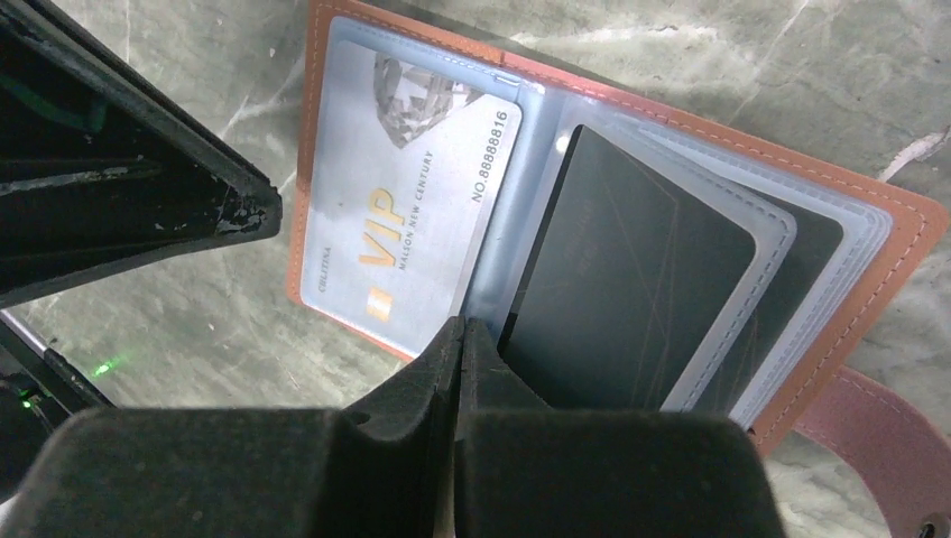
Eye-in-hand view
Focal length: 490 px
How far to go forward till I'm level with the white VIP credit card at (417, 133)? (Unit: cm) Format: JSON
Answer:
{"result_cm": 2.9}
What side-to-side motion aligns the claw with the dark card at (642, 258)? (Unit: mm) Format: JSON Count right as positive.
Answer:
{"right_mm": 41}
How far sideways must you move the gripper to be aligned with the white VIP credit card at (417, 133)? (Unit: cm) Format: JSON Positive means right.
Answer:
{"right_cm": -1.2}
